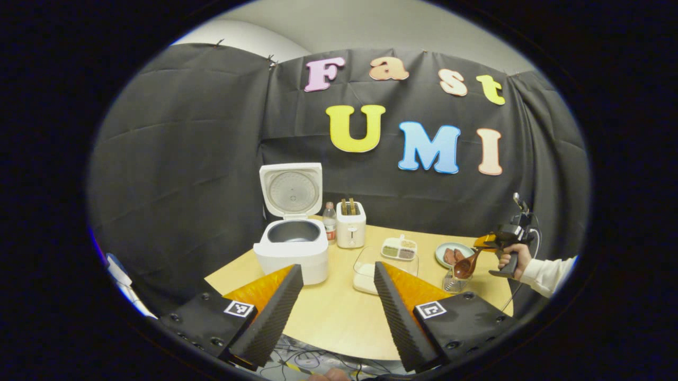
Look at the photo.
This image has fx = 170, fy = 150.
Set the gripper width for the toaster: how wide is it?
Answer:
12.7 centimeters.
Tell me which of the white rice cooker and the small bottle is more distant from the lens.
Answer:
The small bottle.
